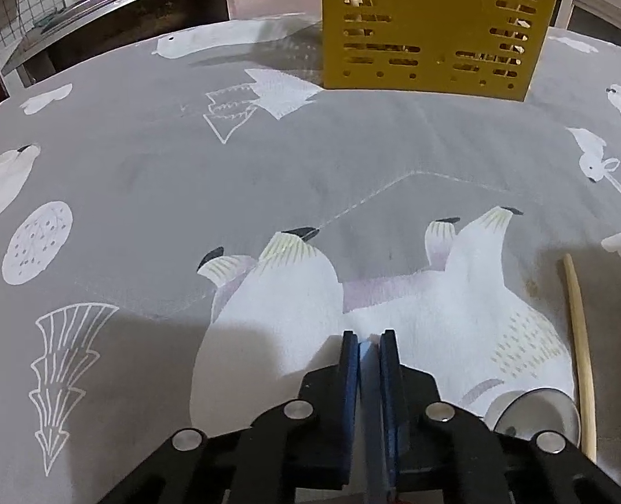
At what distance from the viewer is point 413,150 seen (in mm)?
184

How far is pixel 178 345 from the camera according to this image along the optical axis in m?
0.132

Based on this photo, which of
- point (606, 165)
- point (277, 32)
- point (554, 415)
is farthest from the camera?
point (277, 32)

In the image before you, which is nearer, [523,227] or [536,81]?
[523,227]

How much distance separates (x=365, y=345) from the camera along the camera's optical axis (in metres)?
0.125

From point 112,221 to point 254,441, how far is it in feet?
0.490

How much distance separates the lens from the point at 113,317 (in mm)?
140

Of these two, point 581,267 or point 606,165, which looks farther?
point 606,165

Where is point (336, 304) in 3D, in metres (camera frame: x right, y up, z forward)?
(0.010, -0.020, 0.136)

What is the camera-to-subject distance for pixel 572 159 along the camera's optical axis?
0.175m

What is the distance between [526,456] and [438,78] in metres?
0.230

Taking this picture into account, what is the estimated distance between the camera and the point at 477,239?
147 mm

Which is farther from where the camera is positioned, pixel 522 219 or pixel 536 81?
pixel 536 81

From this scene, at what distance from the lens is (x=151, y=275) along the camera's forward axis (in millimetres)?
151

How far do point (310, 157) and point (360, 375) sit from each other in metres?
0.115

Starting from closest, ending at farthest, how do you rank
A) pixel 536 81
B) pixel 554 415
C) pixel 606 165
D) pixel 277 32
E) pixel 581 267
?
1. pixel 554 415
2. pixel 581 267
3. pixel 606 165
4. pixel 536 81
5. pixel 277 32

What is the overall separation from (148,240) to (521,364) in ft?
0.563

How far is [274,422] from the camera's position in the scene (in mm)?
77

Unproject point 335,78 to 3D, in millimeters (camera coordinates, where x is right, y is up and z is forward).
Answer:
(14, 118, 223)

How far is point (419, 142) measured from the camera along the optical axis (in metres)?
0.188

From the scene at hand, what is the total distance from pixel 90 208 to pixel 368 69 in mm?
195

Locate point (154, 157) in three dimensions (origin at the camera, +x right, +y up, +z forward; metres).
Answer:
(-0.096, 0.056, 0.197)

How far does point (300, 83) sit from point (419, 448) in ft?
0.763
